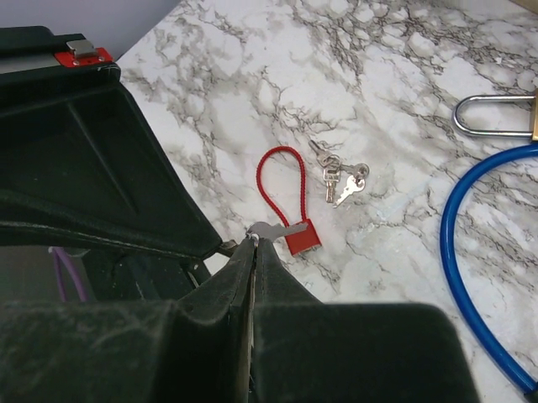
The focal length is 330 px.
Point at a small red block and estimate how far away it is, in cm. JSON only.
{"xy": [301, 241], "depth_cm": 34.8}
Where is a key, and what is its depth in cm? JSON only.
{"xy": [354, 185], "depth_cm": 36.5}
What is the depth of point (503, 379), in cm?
27.0
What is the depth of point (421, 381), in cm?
2.9
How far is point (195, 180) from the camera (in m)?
0.444
